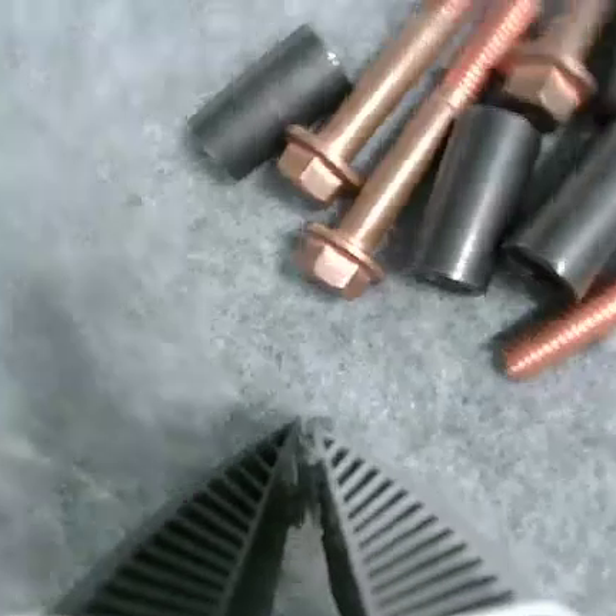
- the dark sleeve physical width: 1.6 centimetres
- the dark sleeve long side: 3.4 centimetres
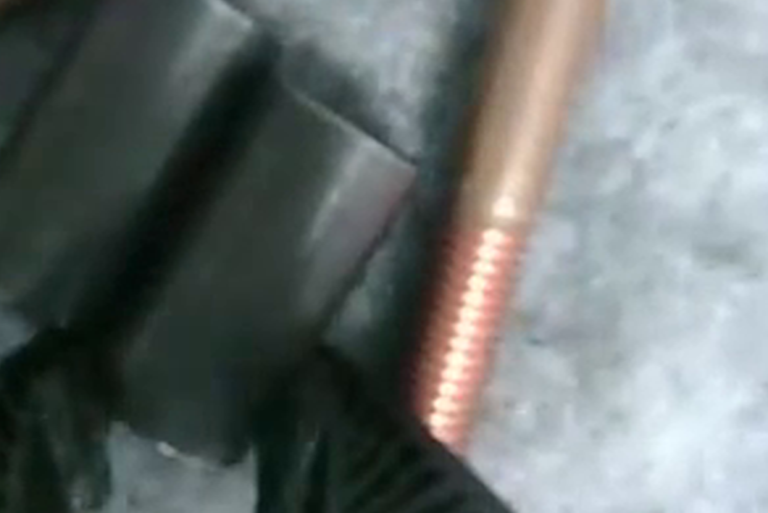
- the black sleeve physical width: 1.7 centimetres
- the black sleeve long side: 3.6 centimetres
